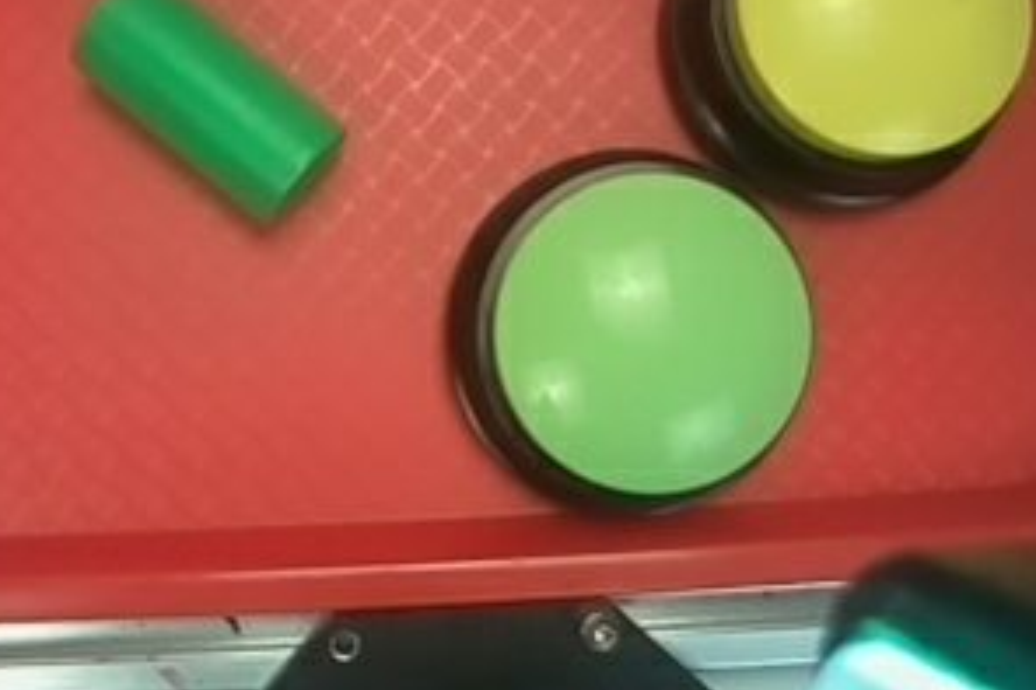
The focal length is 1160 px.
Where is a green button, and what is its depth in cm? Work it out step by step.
Location: (652, 309)
Edge pixels: (651, 169), (651, 492)
Apparent size = 492 - 169 = 323 px
True size ≈ 7.1 cm
Depth = focal length × true size / apparent size = 1160 × 7.1 / 323 = 25.5 cm
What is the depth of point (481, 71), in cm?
29.0
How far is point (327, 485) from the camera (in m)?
0.28
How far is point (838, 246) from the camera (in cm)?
29.0
